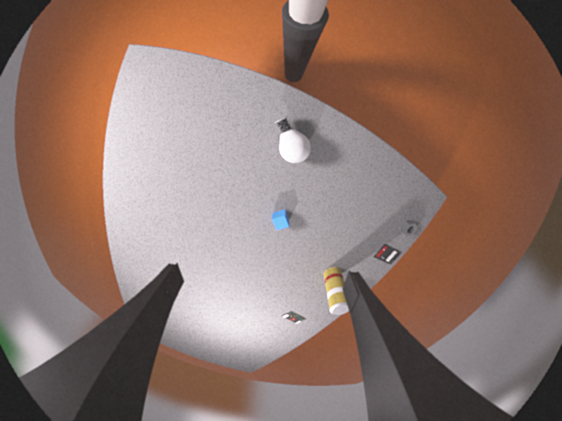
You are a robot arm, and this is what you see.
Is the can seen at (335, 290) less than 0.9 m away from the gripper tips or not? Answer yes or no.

yes

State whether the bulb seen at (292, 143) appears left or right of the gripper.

right

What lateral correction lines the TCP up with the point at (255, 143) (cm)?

4.4 cm to the left

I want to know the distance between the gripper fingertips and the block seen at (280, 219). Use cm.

~33.5 cm

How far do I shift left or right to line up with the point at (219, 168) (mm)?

123 mm to the left

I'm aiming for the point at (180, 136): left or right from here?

left

